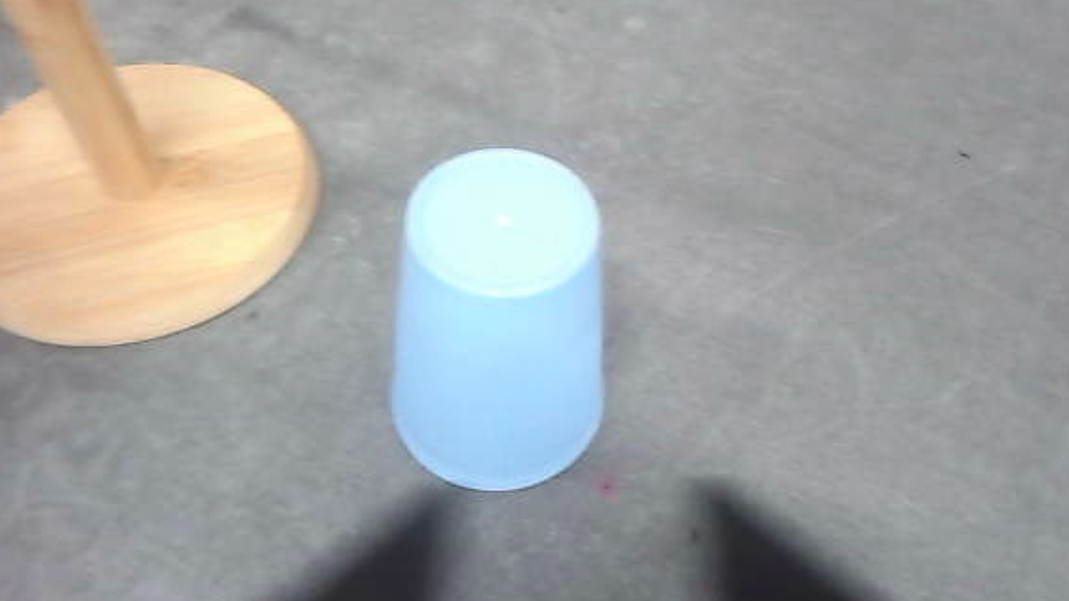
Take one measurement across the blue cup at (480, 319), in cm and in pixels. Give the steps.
Real size ≈ 6.5 cm
Edge pixels: (396, 319), (600, 319)
Apparent size = 600 - 396 = 204 px
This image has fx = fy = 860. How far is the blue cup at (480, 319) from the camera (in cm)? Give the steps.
Depth = focal length * real size / apparent size = 860 * 6.5 / 204 = 27.4 cm
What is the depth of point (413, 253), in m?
0.248
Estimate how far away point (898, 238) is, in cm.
40.4
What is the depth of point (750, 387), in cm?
35.3
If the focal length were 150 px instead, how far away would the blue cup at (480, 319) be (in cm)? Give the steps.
Depth = focal length * real size / apparent size = 150 * 6.5 / 204 = 4.8 cm
